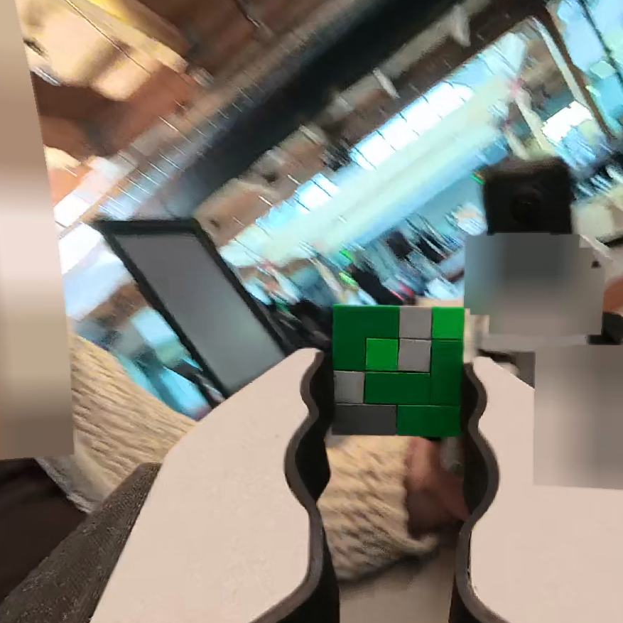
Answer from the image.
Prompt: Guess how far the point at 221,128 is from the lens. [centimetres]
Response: 527.1 centimetres

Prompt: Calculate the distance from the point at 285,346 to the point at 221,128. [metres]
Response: 4.560 metres

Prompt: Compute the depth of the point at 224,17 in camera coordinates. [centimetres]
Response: 527.1 centimetres

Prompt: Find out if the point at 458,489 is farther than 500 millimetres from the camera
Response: no

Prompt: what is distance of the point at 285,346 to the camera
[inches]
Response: 40.0 inches

